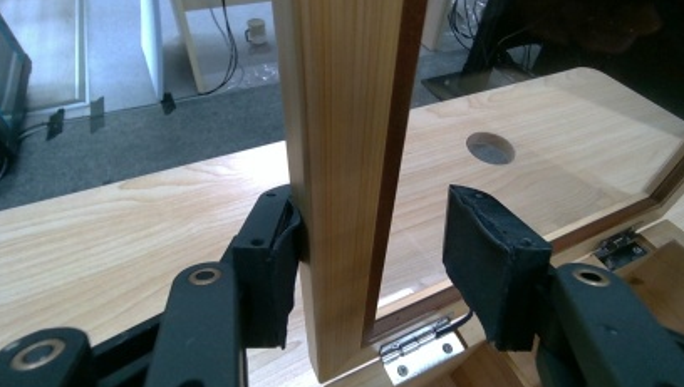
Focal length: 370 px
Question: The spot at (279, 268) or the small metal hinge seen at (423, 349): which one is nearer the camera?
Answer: The spot at (279, 268).

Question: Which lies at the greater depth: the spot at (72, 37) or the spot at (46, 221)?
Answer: The spot at (72, 37).

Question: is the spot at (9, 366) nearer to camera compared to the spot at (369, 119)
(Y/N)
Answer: Y.

